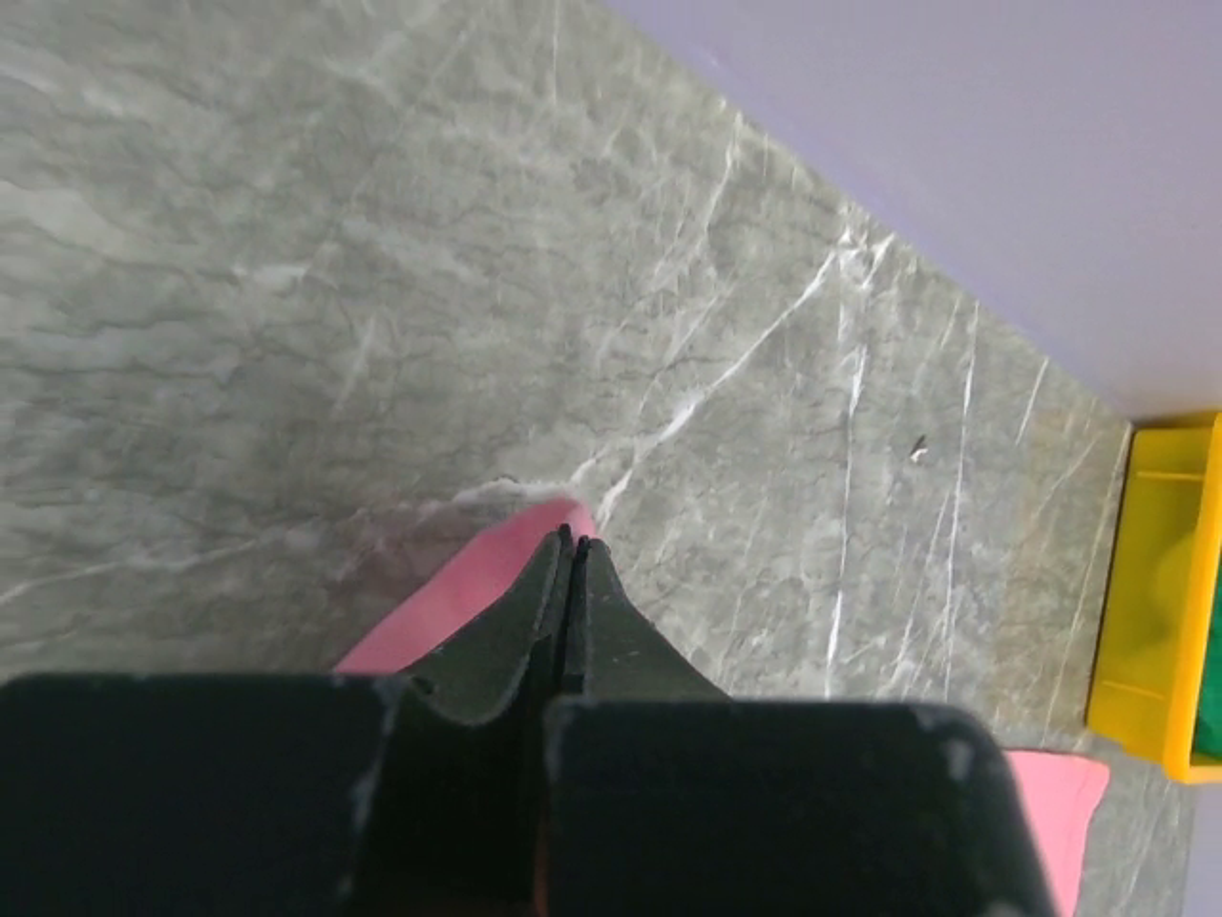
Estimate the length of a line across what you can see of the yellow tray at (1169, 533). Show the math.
Physical size: about 22.7 cm
Opposite edges: (1154, 428), (1154, 761)
Size in pixels = 761 - 428 = 333 px
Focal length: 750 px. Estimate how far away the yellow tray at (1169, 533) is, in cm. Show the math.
Distance from the camera = focal length * physical size / size in pixels = 750 * 22.7 / 333 = 51.1 cm
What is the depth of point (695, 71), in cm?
26.5
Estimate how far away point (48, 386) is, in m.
0.16
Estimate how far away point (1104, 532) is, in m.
0.52
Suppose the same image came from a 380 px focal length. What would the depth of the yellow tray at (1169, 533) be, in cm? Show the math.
Distance from the camera = focal length * physical size / size in pixels = 380 * 22.7 / 333 = 25.9 cm
